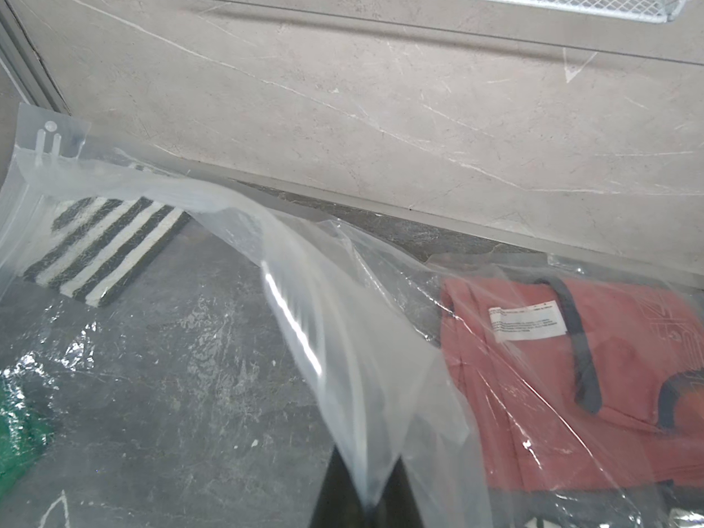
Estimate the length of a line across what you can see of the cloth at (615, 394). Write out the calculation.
Physical size: about 19.3 cm
Endpoints: (615, 284), (615, 487)
Size in pixels = 487 - 284 = 203 px
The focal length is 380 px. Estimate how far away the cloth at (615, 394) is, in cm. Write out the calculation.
Depth = focal length * physical size / size in pixels = 380 * 19.3 / 203 = 36.1 cm
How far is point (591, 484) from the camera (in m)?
0.32
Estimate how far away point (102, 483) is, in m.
0.31
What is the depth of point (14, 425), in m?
0.33
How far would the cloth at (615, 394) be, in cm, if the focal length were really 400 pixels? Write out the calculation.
Depth = focal length * physical size / size in pixels = 400 * 19.3 / 203 = 38.0 cm
